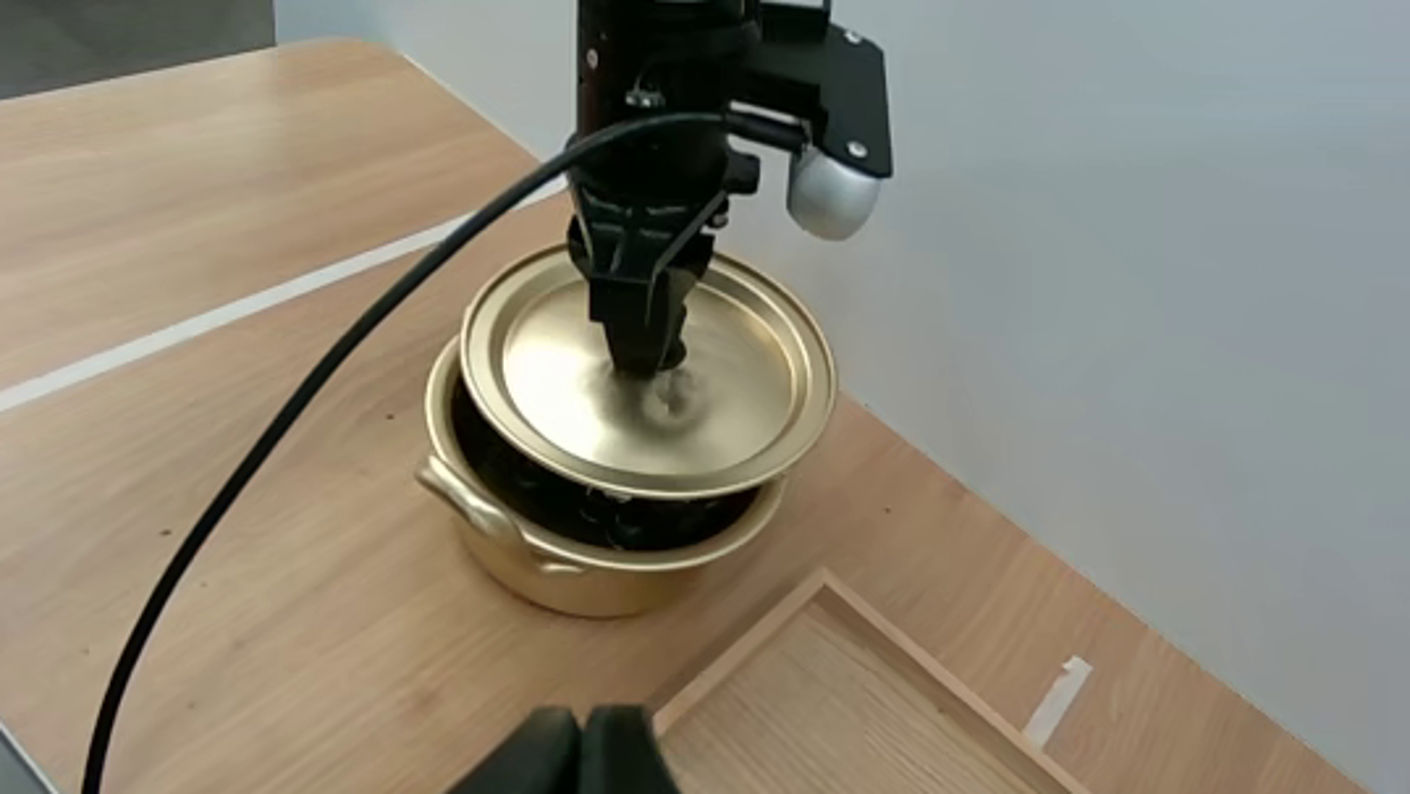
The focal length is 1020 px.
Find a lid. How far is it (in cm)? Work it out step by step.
Location: (706, 428)
Edge pixels: (463, 363), (834, 386)
Apparent size = √((834 - 463)² + (386 - 363)²) = 372 px
Real size ≈ 16.5 cm
Depth = focal length × real size / apparent size = 1020 × 16.5 / 372 = 45.2 cm
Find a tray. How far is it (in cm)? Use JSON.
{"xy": [858, 782], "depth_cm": 44.2}
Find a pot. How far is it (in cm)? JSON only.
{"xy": [572, 577], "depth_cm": 43.2}
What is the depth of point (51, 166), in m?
0.57
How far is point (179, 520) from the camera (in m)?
0.44
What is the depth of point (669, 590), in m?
0.47
